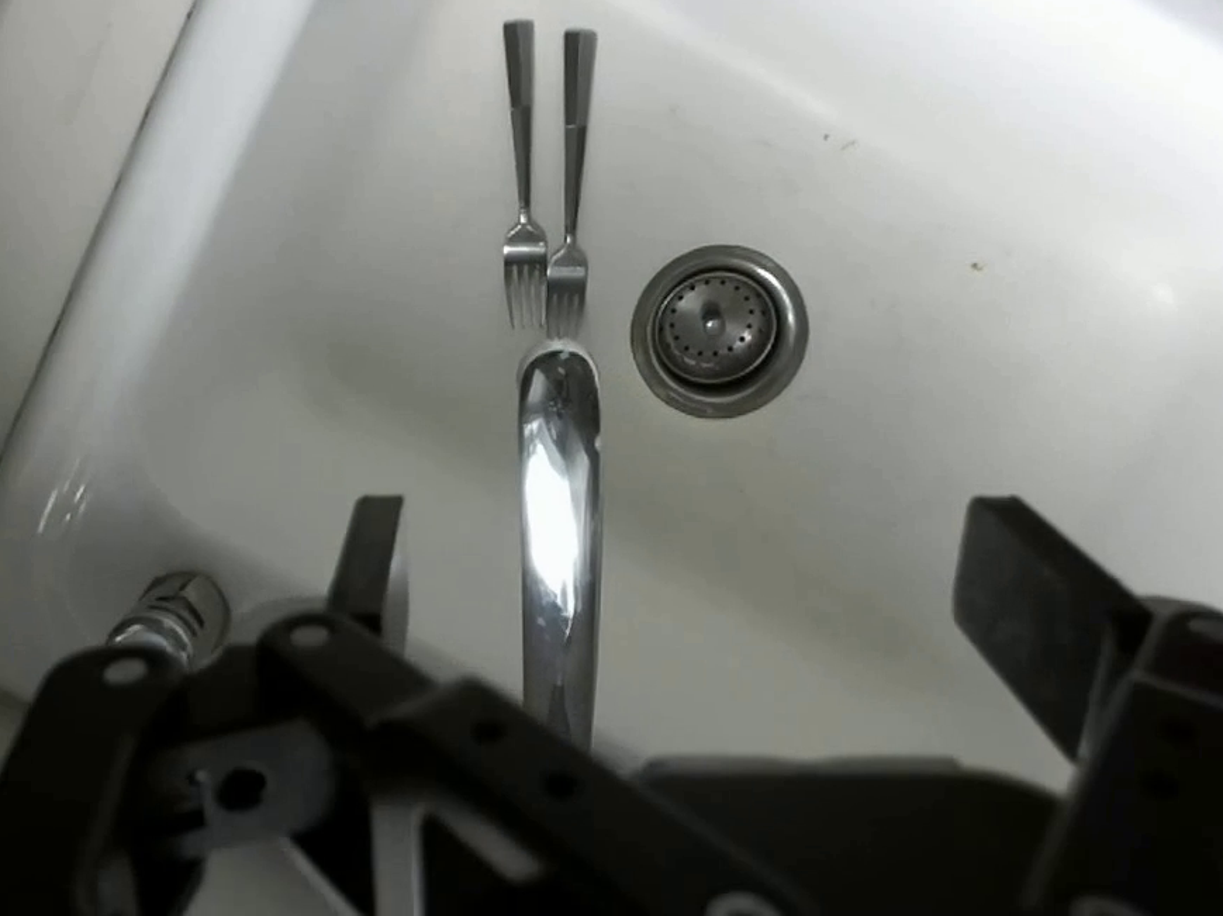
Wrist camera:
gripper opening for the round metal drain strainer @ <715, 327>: 7.7 centimeters
